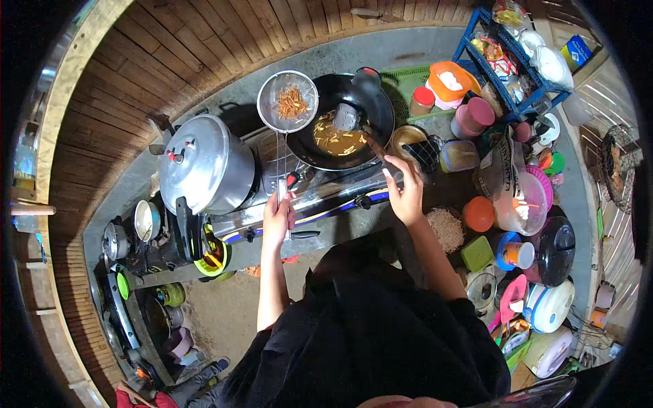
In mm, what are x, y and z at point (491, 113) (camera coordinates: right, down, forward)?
(573, -349, 507)

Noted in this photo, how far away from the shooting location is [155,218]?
0.705 meters

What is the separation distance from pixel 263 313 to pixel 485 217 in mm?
749

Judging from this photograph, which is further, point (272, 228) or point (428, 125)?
point (428, 125)

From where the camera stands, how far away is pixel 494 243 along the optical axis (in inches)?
22.30

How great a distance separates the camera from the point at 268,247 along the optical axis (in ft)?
1.272

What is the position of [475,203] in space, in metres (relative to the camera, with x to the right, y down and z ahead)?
(0.521, -0.030, 0.613)

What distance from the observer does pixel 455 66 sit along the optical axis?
0.545 metres

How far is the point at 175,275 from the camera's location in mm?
849

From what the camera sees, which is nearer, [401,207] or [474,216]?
[401,207]

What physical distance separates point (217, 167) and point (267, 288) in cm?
31.9

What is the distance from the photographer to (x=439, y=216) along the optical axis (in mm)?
652

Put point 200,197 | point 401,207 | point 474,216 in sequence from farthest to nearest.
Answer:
1. point 474,216
2. point 200,197
3. point 401,207

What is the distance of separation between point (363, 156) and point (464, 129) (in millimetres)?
426

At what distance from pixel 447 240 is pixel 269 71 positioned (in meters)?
0.851

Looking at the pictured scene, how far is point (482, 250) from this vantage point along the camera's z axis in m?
0.579

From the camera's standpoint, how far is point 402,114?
732mm

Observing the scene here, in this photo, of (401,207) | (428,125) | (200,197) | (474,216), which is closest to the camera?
(401,207)

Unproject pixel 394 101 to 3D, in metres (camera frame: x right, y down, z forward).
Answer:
(0.261, -0.449, 0.732)

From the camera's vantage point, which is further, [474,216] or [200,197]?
[474,216]

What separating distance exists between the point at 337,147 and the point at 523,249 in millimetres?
683

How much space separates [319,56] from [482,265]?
3.003ft

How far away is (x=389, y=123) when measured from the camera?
0.522m
